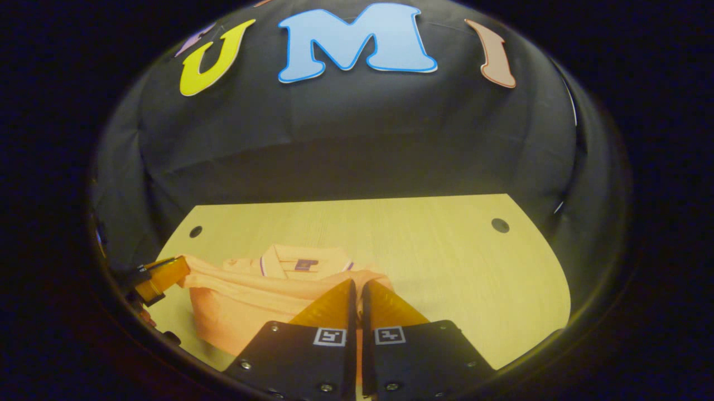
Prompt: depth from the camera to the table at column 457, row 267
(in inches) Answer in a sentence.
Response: The estimated depth of the table at column 457, row 267 from the camera is 10.4 inches.

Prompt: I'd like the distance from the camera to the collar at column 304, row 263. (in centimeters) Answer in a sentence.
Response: The collar at column 304, row 263 is at a depth of 28.4 centimeters.

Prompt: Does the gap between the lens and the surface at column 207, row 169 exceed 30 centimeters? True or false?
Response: True.

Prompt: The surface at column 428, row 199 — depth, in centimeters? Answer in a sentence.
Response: The surface at column 428, row 199 appears at a camera distance of 42.7 centimeters.

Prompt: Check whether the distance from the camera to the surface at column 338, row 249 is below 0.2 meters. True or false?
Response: False.

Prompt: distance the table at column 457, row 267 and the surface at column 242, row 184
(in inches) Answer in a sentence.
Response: Measured point to point, the table at column 457, row 267 and the surface at column 242, row 184 are 22.3 inches apart.

